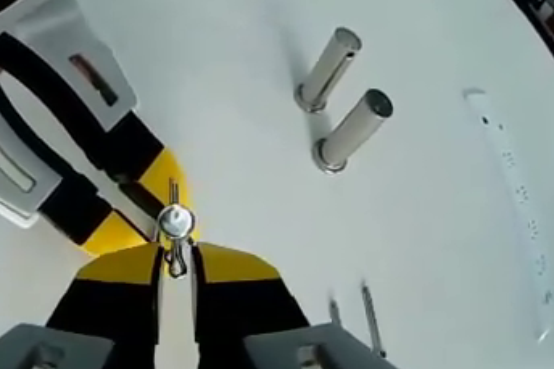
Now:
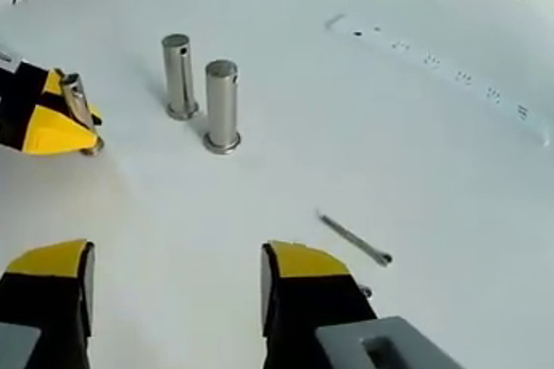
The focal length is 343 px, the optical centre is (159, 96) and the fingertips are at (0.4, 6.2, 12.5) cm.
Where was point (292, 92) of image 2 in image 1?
[408, 145]
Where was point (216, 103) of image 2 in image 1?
[353, 126]
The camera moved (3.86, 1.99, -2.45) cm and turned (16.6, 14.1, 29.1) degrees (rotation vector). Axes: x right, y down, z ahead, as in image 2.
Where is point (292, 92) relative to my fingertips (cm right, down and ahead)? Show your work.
Match in image 1: (408, 145)
Lens distortion: too large to triangulate
Estimated depth ≈ 27.8 cm
Right of the camera ≈ 11.4 cm
Down from the camera ≈ -0.3 cm
Offset = (right, down, depth) − fingertips = (11.4, -0.3, 27.8) − (0.4, 6.2, 12.5) = (11.0, -6.5, 15.3) cm
Between the fingers? no
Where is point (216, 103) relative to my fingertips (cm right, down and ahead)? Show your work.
Match in image 1: (353, 126)
Lens distortion: too large to triangulate
Estimated depth ≈ 21.1 cm
Right of the camera = (x − centre x) × depth / focal length = (216 − 159) × 21.1 / 343 = 3.5 cm
Down from the camera = (y − centre y) × depth / focal length = (103 − 96) × 21.1 / 343 = 0.4 cm
Offset = (right, down, depth) − fingertips = (3.5, 0.4, 21.1) − (0.4, 6.2, 12.5) = (3.1, -5.8, 8.6) cm
Between the fingers? no
